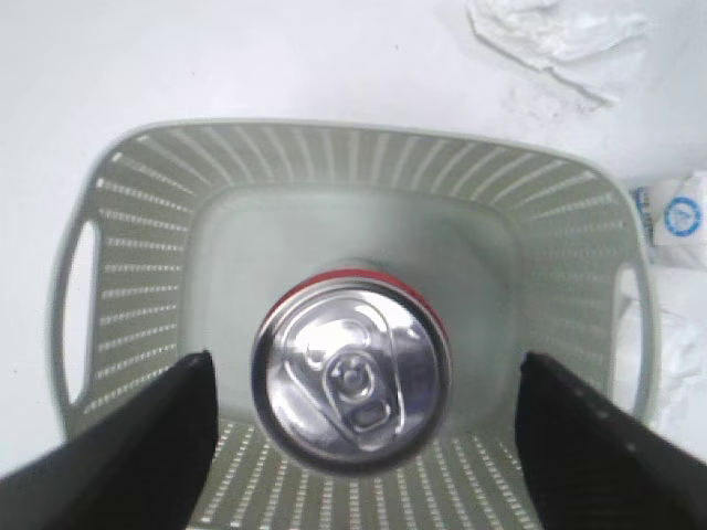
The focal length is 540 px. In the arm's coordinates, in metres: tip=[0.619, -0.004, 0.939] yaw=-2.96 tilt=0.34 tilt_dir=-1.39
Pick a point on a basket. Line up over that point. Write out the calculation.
Basket: at (212, 215)
Spot straight below the gripper: (361, 306)
Offset right in the image ≈ -0.081 m
Offset up in the image ≈ 0.047 m
Image right, in the arm's axes = (cos(yaw), sin(yaw)) = (cos(-2.96), sin(-2.96)) = (-0.984, -0.181)
Image up, in the arm's axes = (-sin(yaw), cos(yaw)) = (0.181, -0.984)
Move = offset right * image right + offset up * image up = -0.081 * (-0.984, -0.181) + 0.047 * (0.181, -0.984) = (0.088, -0.032) m
Target = tip + move = (0.619, -0.004) + (0.088, -0.032) = (0.707, -0.036) m
Distance to move = sqrt(0.088^2 + (-0.032)^2) = 0.094 m
Lined up before moving (within 0.02 m)? 0.094 >= 0.02, so no
